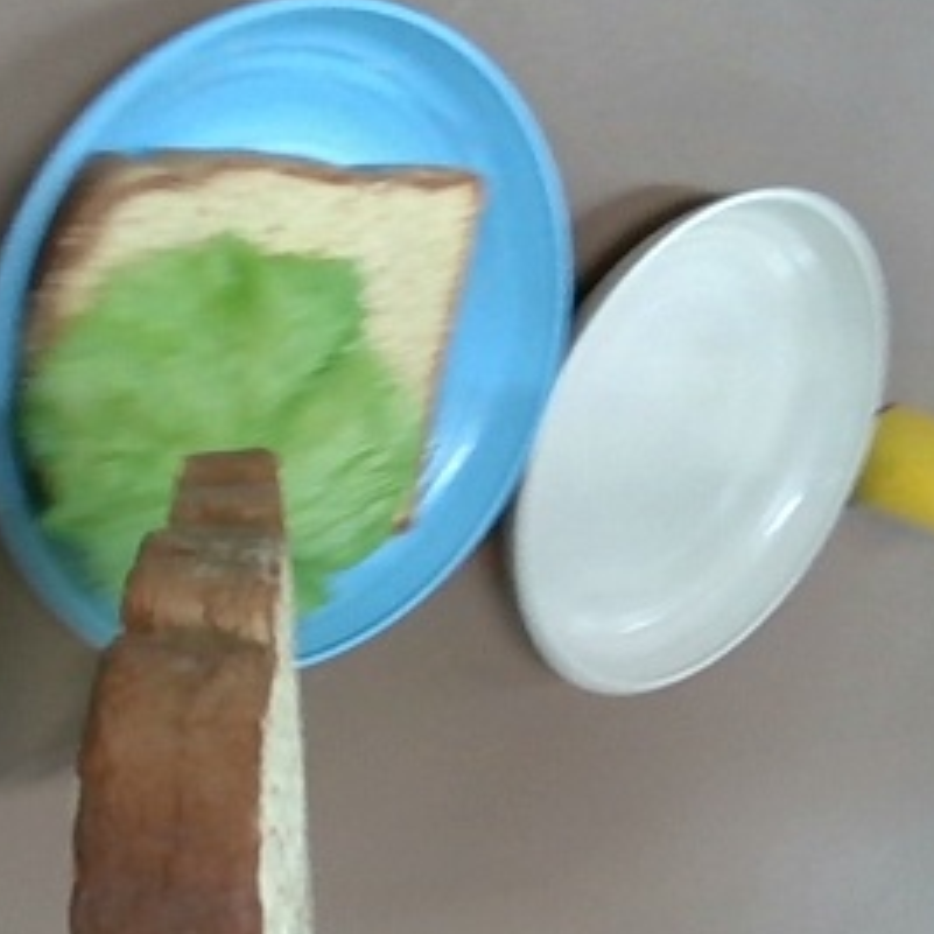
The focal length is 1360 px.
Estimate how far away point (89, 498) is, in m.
0.362
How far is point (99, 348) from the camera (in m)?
0.348
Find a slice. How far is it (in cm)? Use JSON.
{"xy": [190, 904], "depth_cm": 12.3}
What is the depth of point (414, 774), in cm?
54.2
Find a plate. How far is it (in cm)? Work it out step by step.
Pixel: (704, 449)
Endpoints: (611, 689), (796, 190)
Size in pixels = sqrt((796 - 611)^2 + (689 - 190)^2) = 532 px
Real size ≈ 20.3 cm
Depth = focal length * real size / size in pixels = 1360 * 20.3 / 532 = 51.9 cm
